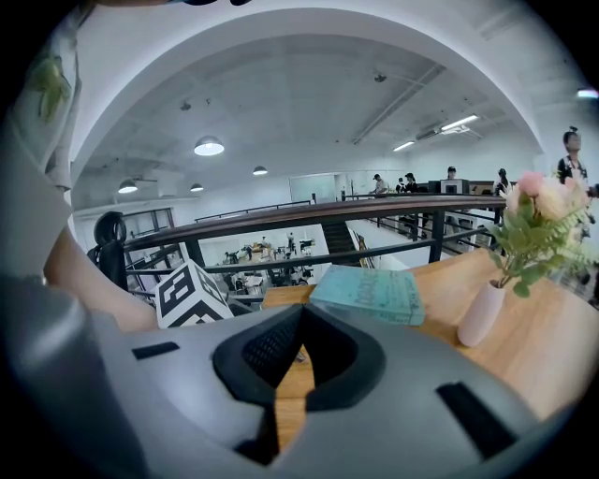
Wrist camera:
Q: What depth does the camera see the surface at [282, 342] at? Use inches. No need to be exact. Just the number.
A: 3
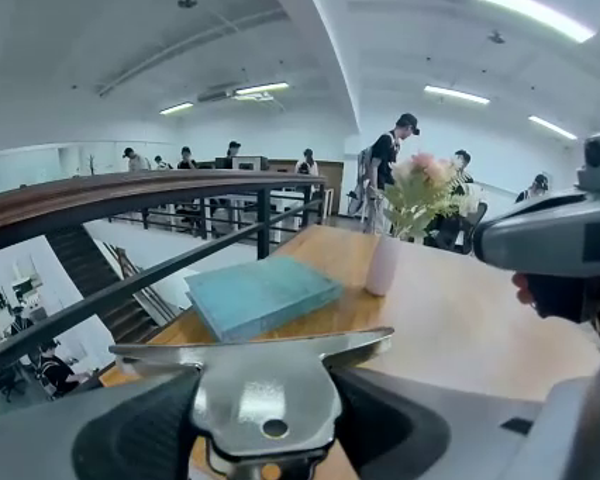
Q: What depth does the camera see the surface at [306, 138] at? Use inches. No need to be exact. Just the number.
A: 189
